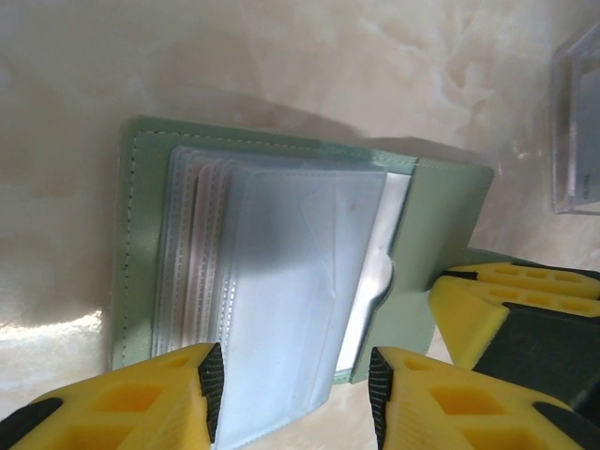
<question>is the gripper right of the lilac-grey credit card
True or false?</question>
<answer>false</answer>
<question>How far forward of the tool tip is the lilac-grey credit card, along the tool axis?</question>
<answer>Along the gripper's pointing direction, the lilac-grey credit card lies ahead of the fingertips by 13 centimeters.</answer>
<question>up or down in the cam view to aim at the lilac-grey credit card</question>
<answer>To point straight at the lilac-grey credit card, the robot's hand shifts in its camera picture up.</answer>
